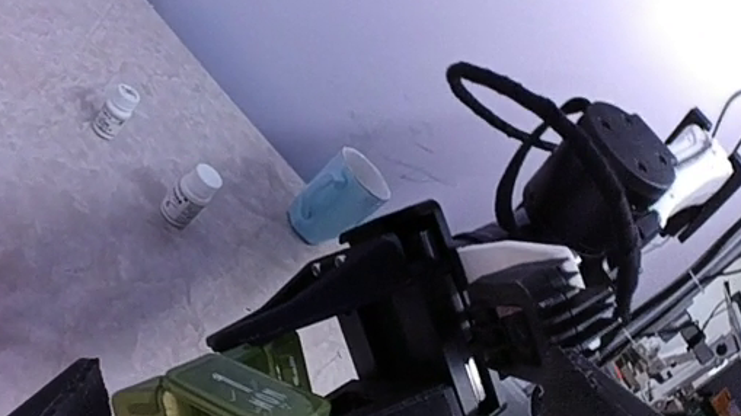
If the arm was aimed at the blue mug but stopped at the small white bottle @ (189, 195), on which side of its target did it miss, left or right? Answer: left
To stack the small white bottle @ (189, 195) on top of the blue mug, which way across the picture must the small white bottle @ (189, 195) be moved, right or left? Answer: right
